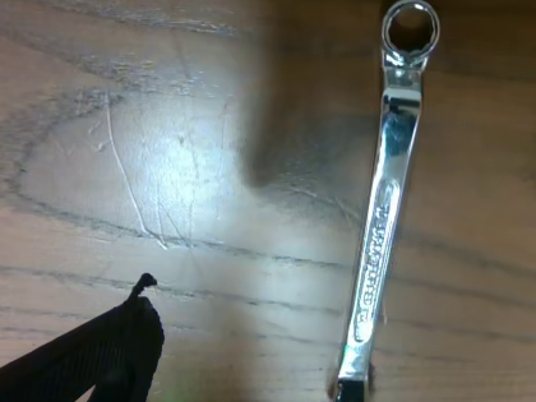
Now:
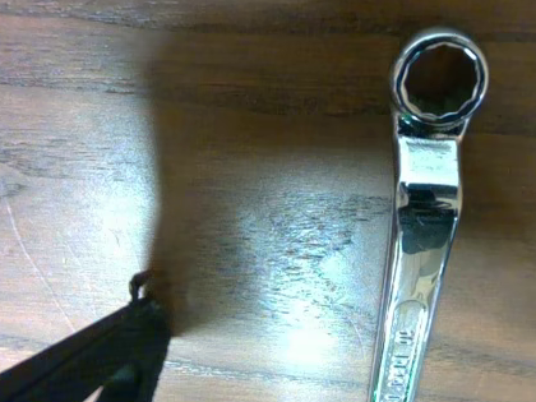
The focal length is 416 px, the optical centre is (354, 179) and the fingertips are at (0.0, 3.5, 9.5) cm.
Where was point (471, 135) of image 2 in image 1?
[429, 72]
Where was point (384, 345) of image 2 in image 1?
[368, 220]
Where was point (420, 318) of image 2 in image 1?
[394, 195]
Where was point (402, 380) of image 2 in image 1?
[380, 250]
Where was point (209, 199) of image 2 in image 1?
[252, 113]
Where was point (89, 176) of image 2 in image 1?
[169, 91]
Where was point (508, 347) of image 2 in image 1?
[455, 240]
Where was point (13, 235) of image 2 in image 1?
[107, 134]
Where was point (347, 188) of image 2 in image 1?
[348, 109]
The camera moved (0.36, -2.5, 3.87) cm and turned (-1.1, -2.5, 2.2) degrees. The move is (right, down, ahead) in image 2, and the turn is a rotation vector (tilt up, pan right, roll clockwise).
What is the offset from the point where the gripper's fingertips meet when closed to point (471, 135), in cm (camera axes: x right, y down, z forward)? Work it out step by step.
In image 1: (429, 72)
Lens distortion: small
Without the rotation = (429, 72) rotated by (1.1, 2.5, -2.2) degrees = (444, 59)
Shift in y = 59 - 135 = -76 px
Pixels from centre = 59 - 179 = -120 px
Depth = (focal length * move down - pixels from centre * move ahead) / shift = (416 * (-2.5) - (-120) * 3.87) / (-76) = (-1040 - (-464.4)) / (-76) = -575.6 / (-76) = 7.6 cm
Right of the camera = (x - centre x) * depth / focal length = (471 - 354) * 7.6 / 416 = 2.1 cm
Down from the camera = (y - centre y) * depth / focal length = (135 - 179) * 7.6 / 416 = -0.8 cm
From the fingertips = (right, down, depth) - fingertips = (2.1, -0.8, 7.6) - (0.0, 3.5, 9.5) = (2.1, -4.3, -1.9) cm
Between the fingers? no
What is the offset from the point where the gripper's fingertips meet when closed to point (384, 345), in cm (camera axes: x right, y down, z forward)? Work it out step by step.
In image 1: (368, 220)
Lens distortion: small
Without the rotation = (368, 220) rotated by (1.1, 2.5, -2.2) degrees = (388, 211)
Shift in y = 211 - 345 = -134 px
Pixels from centre = 211 - 179 = 32 px
Depth = (focal length * move down - pixels from centre * move ahead) / shift = (416 * (-2.5) - 32 * 3.87) / (-134) = (-1040 - 123.84) / (-134) = -1163.84 / (-134) = 8.7 cm
Right of the camera = (x - centre x) * depth / focal length = (384 - 354) * 8.7 / 416 = 0.6 cm
Down from the camera = (y - centre y) * depth / focal length = (345 - 179) * 8.7 / 416 = 3.5 cm
From the fingertips = (right, down, depth) - fingertips = (0.6, 3.5, 8.7) - (0.0, 3.5, 9.5) = (0.6, 0.0, -0.8) cm
Between the fingers? yes
